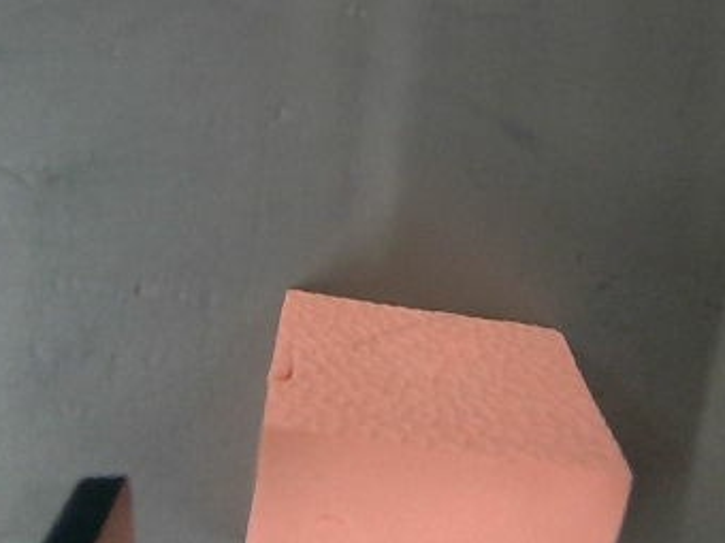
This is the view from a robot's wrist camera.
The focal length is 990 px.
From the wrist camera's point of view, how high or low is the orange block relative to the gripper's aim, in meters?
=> Up 0.005 meters
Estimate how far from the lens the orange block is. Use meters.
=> 0.154 meters
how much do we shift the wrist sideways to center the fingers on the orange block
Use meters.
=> Right 0.002 meters
